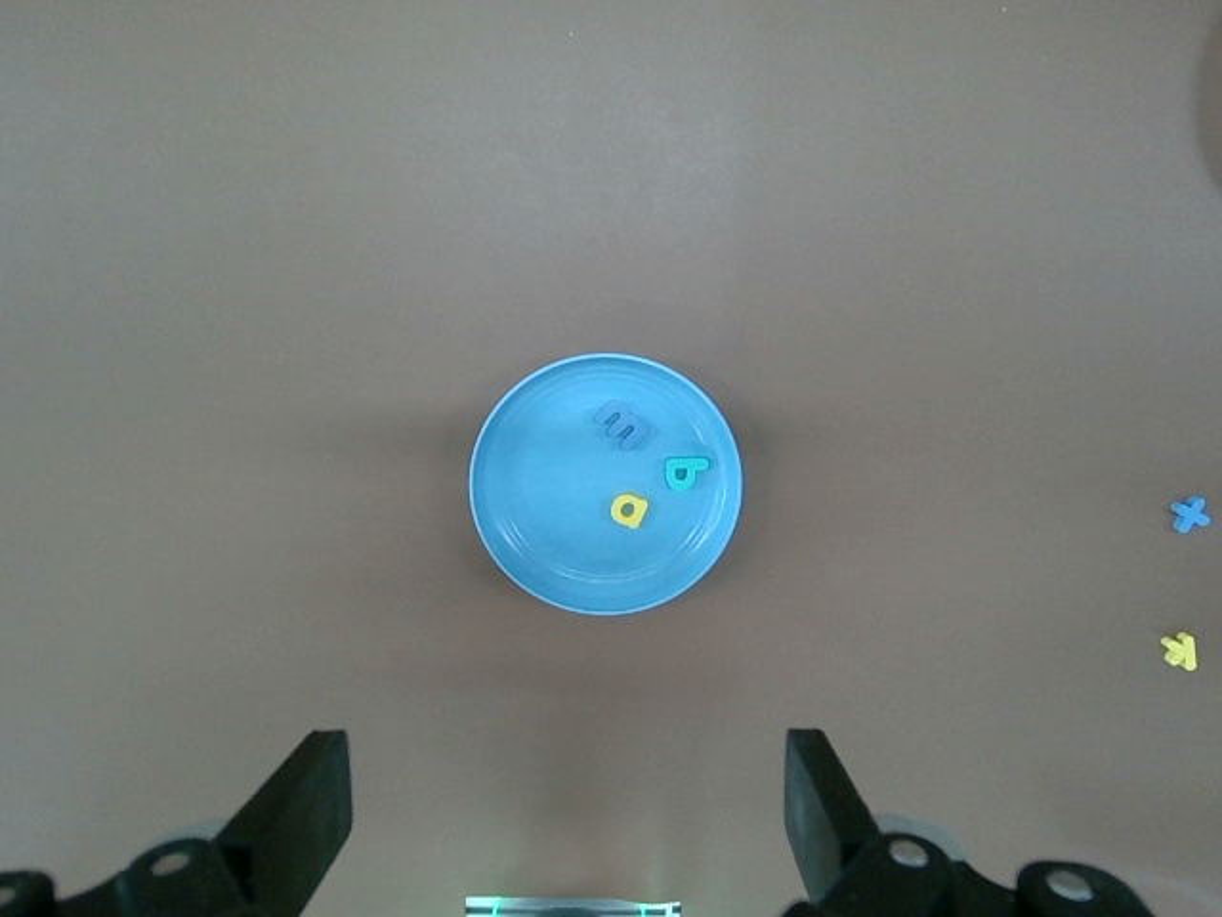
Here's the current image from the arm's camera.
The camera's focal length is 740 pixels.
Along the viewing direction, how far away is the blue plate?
The blue plate sits about 55.1 cm away.
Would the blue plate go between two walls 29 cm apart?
yes
